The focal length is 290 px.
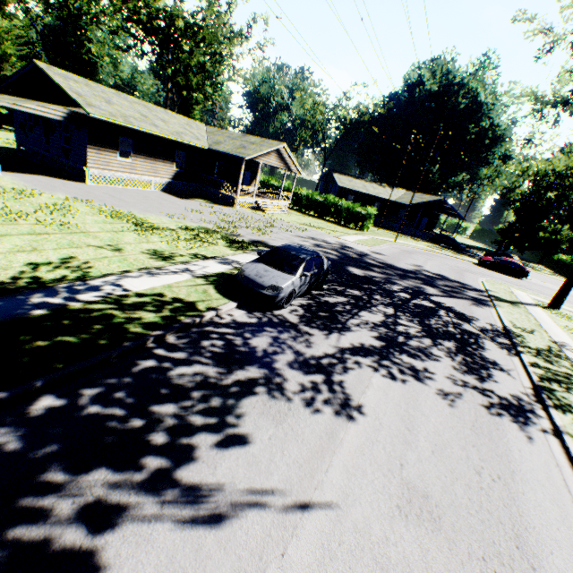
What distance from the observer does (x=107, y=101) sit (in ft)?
67.4

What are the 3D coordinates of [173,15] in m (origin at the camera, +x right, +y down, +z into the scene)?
(-16.80, -40.18, 42.50)

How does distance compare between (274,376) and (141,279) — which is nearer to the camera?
(274,376)

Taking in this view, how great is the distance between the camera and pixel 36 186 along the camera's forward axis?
16.0 metres

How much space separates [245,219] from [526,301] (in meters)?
21.6

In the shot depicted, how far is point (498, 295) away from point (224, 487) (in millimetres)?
22705

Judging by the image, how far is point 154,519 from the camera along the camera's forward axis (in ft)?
11.2

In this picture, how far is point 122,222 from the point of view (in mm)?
13922

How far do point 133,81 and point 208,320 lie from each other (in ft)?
321

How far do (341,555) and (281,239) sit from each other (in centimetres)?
1719

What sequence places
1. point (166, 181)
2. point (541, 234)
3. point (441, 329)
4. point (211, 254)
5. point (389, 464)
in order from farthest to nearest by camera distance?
1. point (541, 234)
2. point (166, 181)
3. point (211, 254)
4. point (441, 329)
5. point (389, 464)

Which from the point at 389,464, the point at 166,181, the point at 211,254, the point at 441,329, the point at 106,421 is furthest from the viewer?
the point at 166,181

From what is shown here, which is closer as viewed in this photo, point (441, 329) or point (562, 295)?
point (441, 329)

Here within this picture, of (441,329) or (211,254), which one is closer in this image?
(441,329)

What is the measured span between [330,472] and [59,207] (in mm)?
16121

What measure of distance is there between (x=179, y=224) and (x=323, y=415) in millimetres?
14089

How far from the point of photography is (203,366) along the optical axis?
6.08m

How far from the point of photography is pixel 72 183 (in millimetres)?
19188

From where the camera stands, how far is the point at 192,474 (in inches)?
158

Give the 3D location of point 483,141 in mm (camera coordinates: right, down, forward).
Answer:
(42140, -30865, 61156)

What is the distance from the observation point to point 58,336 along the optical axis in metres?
5.67

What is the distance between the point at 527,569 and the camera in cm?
398

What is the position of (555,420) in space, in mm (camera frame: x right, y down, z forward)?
(6937, 3451, 7387)
